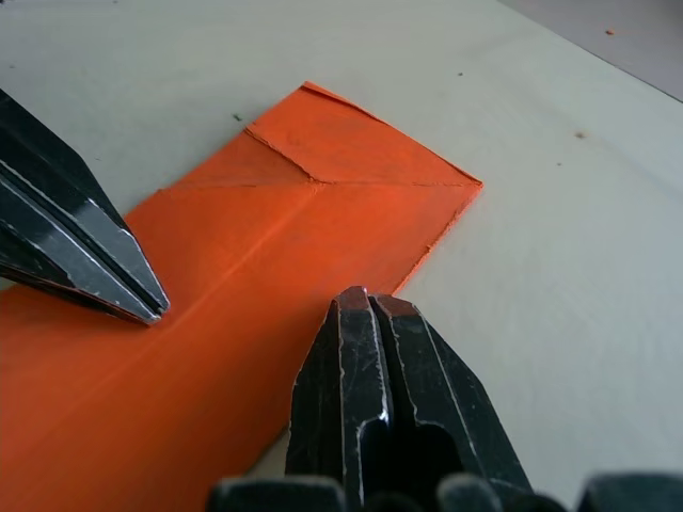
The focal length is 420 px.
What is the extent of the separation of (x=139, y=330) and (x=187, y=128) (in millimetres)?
73

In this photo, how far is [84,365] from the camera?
93 mm

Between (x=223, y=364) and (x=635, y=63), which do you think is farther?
(x=635, y=63)

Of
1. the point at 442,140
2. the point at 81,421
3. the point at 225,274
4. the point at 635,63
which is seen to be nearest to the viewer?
the point at 81,421

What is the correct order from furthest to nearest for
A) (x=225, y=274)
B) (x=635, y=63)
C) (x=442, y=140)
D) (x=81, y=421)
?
1. (x=635, y=63)
2. (x=442, y=140)
3. (x=225, y=274)
4. (x=81, y=421)

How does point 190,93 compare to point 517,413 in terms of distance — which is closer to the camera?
point 517,413

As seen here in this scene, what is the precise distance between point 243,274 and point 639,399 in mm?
99

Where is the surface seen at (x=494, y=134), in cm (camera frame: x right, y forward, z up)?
(5.3, 14.2, 4.1)

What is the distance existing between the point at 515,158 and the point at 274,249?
0.084m

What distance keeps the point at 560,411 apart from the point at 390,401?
5.6cm

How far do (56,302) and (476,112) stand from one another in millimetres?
142

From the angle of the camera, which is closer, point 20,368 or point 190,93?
point 20,368

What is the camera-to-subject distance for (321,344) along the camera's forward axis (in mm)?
75

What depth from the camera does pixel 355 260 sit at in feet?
0.375

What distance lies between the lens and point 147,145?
0.439ft

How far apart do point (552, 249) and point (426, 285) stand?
0.132 ft

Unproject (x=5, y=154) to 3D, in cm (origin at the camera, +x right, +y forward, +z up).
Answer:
(-7.0, 8.6, 2.1)

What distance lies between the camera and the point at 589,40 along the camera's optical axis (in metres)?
0.190

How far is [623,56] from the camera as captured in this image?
0.184 meters

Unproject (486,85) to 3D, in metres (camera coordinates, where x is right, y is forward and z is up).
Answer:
(0.056, 0.160, 0.065)

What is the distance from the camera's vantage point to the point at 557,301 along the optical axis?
0.110 meters

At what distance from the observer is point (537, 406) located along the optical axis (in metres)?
0.095

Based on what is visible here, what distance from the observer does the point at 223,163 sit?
128 mm
